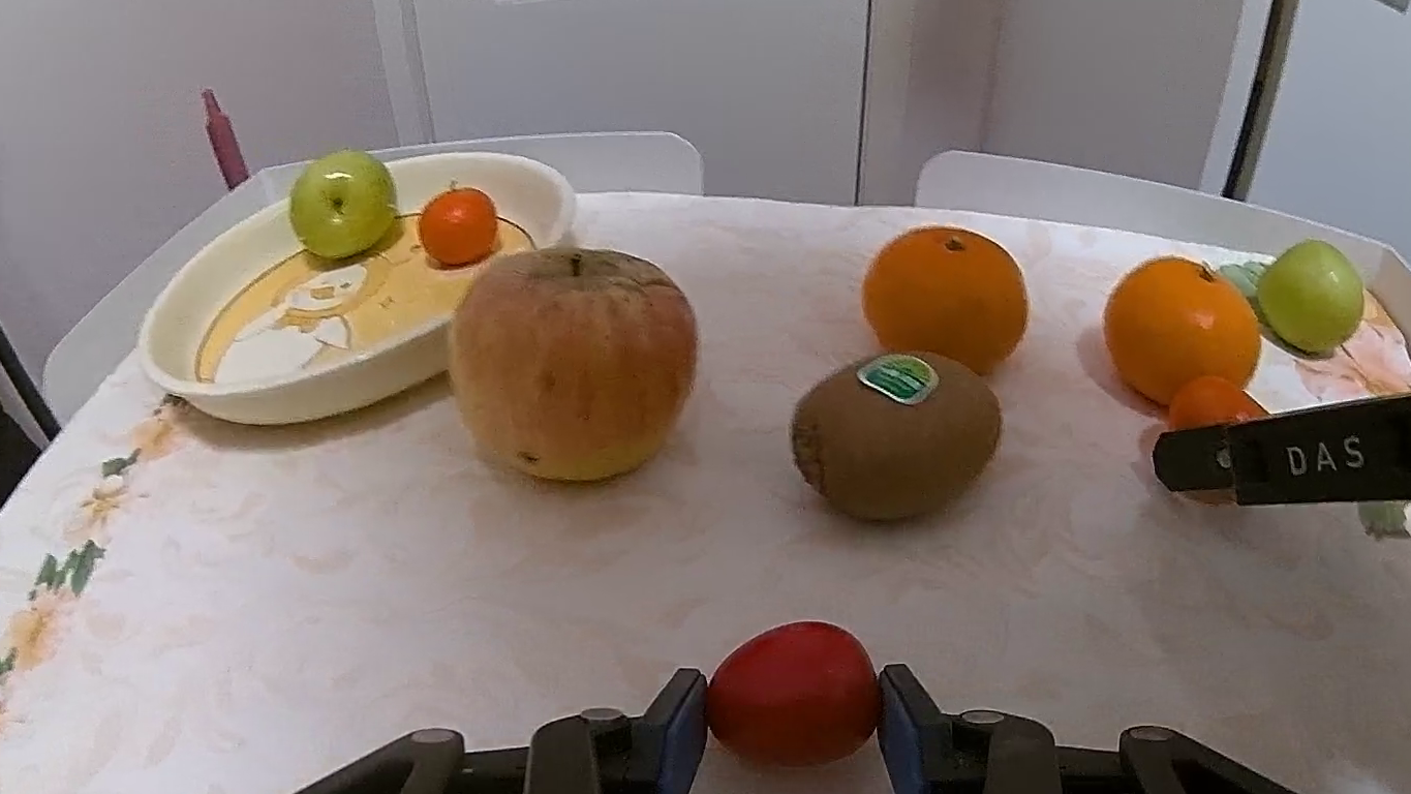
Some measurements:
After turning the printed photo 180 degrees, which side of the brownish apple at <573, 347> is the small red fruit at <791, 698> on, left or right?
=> left
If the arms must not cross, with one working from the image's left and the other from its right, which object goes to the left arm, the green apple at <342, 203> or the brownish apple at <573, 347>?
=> the green apple
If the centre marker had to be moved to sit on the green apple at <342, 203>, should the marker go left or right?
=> left
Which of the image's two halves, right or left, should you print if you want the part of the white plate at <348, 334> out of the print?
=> right
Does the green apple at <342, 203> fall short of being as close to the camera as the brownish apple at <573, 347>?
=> yes
